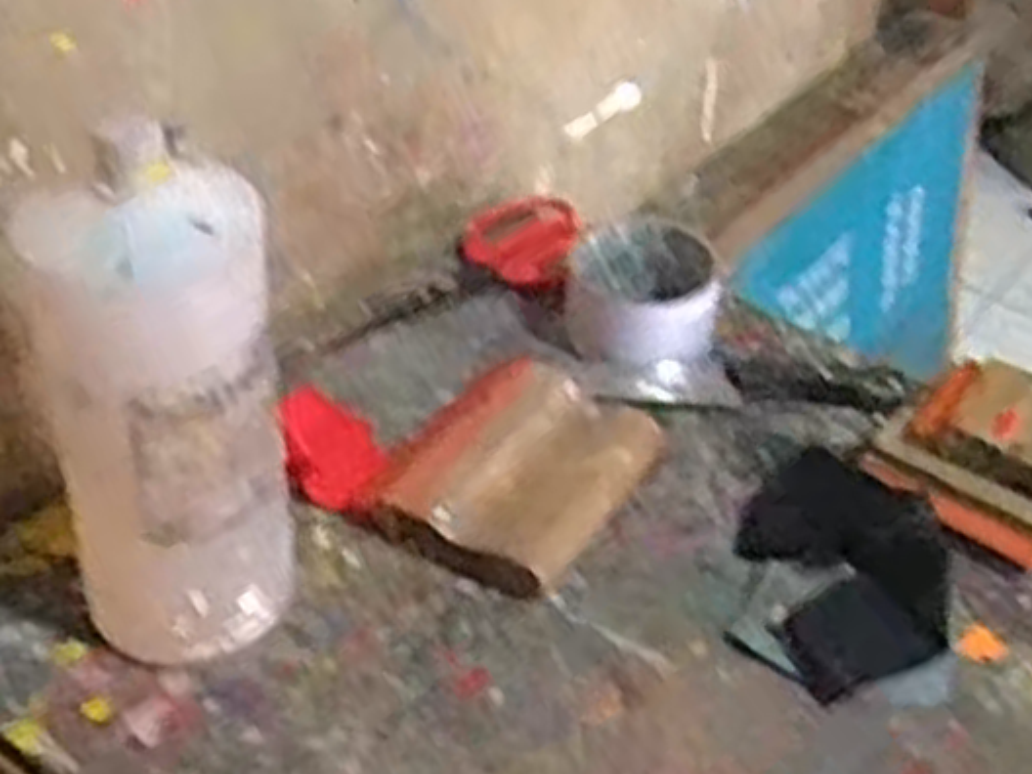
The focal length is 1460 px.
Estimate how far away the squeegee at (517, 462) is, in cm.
70.1
